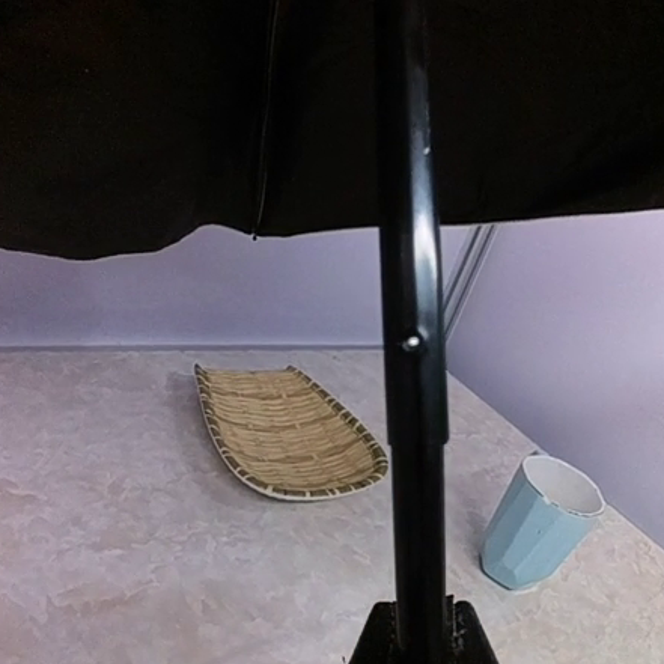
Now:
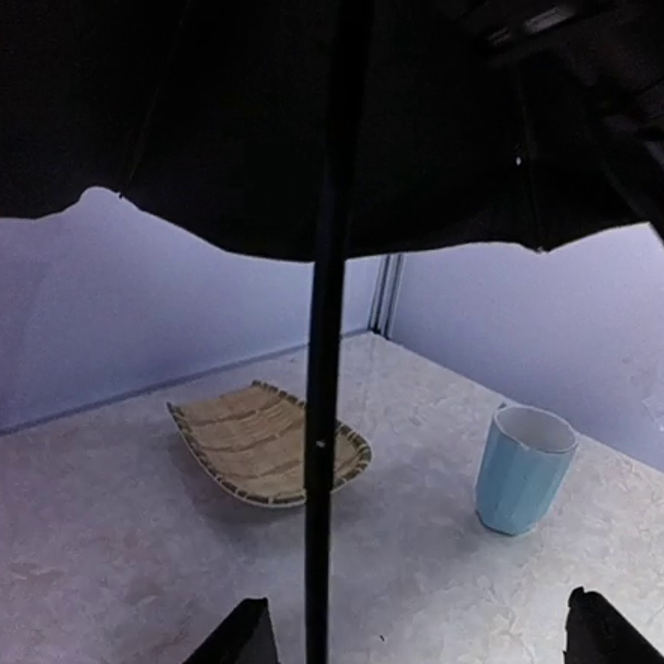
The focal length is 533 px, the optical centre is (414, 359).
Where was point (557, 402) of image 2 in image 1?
[590, 466]
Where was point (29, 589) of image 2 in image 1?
out of view
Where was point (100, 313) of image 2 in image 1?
[152, 258]
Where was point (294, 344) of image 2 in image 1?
[341, 341]
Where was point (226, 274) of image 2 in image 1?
[289, 254]
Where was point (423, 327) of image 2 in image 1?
[474, 358]
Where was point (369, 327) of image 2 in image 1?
hidden
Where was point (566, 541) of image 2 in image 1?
[564, 609]
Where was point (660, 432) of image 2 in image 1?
out of view
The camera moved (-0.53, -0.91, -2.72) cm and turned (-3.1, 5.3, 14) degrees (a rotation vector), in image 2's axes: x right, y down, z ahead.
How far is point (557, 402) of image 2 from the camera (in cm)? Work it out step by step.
In image 1: (590, 466)
Lens distortion: too large to triangulate
Depth: about 83.3 cm
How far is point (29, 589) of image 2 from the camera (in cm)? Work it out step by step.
In image 1: out of view, so can't triangulate
Depth: about 30.7 cm
